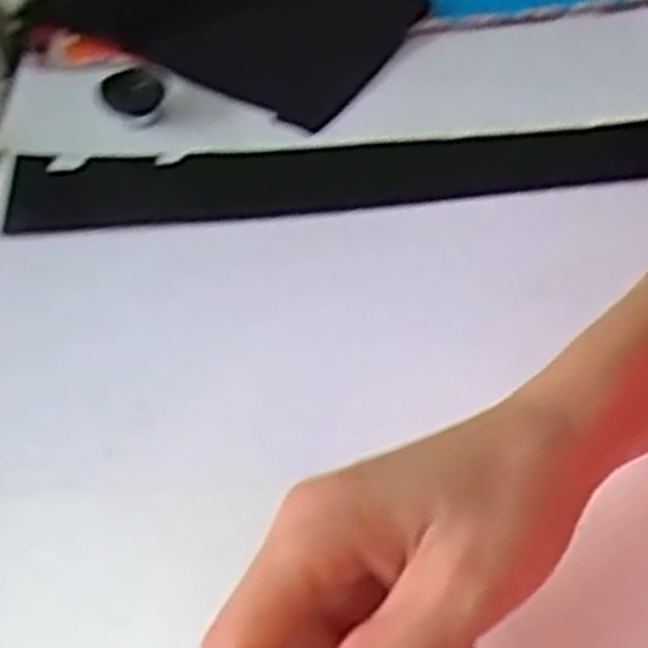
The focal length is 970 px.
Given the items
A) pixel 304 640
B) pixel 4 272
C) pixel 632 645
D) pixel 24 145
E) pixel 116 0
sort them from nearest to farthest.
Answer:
pixel 304 640
pixel 632 645
pixel 4 272
pixel 24 145
pixel 116 0

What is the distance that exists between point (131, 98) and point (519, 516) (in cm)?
35.2

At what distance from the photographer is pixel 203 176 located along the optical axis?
503mm

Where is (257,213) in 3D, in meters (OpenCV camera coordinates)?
(-0.032, -0.053, 0.466)

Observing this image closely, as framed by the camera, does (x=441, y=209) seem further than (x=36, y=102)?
No

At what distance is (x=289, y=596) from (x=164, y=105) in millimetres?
344

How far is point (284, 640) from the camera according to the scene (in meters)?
0.24

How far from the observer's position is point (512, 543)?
0.25m

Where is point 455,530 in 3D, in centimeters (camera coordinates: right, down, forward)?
(3.4, 5.3, 24.8)

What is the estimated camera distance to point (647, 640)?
31.8 centimetres

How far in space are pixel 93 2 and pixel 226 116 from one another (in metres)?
0.20

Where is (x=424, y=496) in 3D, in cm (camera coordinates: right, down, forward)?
(2.6, 4.6, 25.5)

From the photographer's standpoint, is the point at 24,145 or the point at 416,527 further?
the point at 24,145

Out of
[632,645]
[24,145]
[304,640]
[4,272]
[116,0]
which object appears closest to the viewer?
[304,640]

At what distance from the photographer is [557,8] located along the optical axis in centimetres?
56.2

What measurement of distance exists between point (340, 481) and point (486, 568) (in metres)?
0.04

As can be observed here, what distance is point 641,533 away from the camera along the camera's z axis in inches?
13.38

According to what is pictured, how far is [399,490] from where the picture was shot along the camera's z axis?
0.841 feet

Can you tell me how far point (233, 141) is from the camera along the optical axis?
506 millimetres

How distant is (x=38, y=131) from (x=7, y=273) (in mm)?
89

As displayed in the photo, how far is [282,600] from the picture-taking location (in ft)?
0.79

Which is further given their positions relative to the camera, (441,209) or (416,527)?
(441,209)

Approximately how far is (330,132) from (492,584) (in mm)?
307
